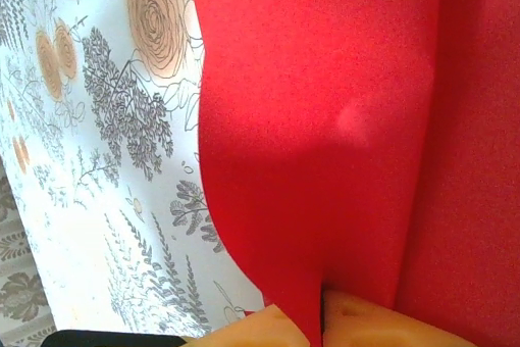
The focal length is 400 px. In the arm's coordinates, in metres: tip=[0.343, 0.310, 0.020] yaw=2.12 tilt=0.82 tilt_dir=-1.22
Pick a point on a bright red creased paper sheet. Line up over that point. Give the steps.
Bright red creased paper sheet: pixel (509, 221)
Where the gripper would land: (336, 299)
Error right in the image ≈ 0.037 m
Error up in the image ≈ 0.034 m
Image right, in the arm's axes = (cos(yaw), sin(yaw)) = (cos(2.12), sin(2.12)) = (-0.522, 0.853)
Image up, in the arm's axes = (-sin(yaw), cos(yaw)) = (-0.853, -0.522)
Move = error right · image right + error up · image up = 0.037 · (-0.522, 0.853) + 0.034 · (-0.853, -0.522) = (-0.048, 0.014) m
New position = tip + move = (0.343, 0.310) + (-0.048, 0.014) = (0.295, 0.324) m
Length of the move = √((-0.048)² + 0.014²) = 0.050 m
Already lined up (within 0.02 m)? 0.050 ≥ 0.02, so no
